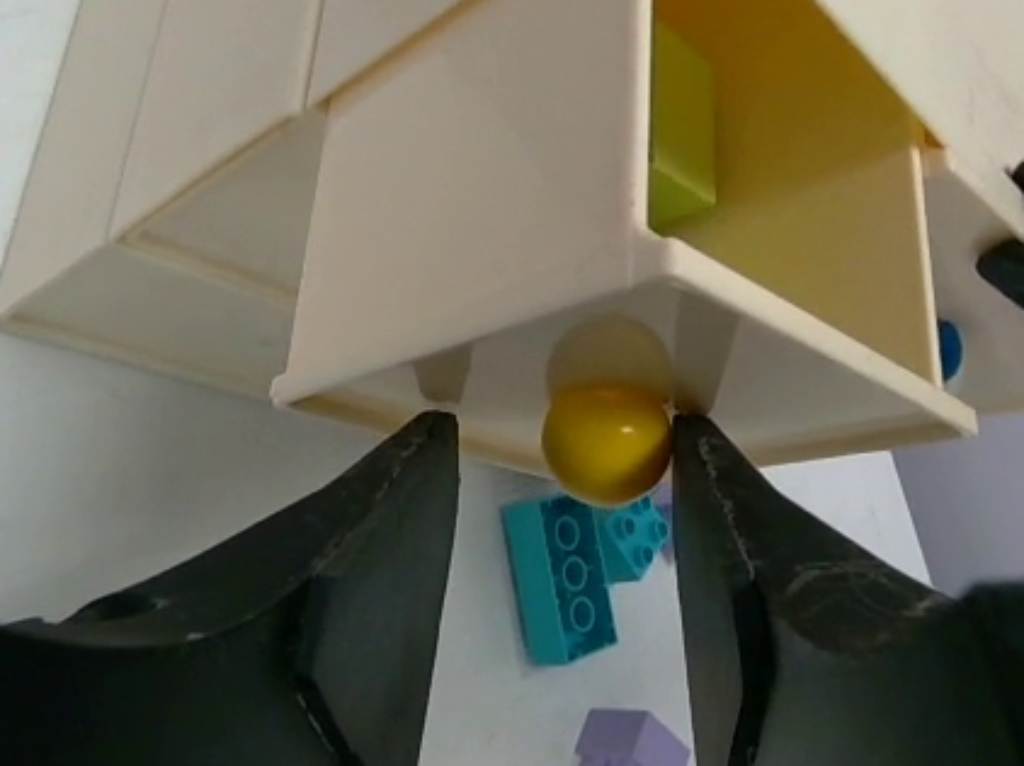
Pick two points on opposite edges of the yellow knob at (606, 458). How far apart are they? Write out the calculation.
True span: about 1.7 cm
Opposite edges: (606, 386), (606, 505)
Span in pixels = 505 - 386 = 119 px
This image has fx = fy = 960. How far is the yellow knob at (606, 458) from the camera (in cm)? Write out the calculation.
Distance = focal length * true span / span in pixels = 960 * 1.7 / 119 = 13.7 cm
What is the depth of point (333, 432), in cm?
33.5
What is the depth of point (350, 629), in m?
0.085
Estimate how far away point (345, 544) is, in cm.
9.1
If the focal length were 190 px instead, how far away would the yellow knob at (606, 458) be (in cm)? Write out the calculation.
Distance = focal length * true span / span in pixels = 190 * 1.7 / 119 = 2.7 cm
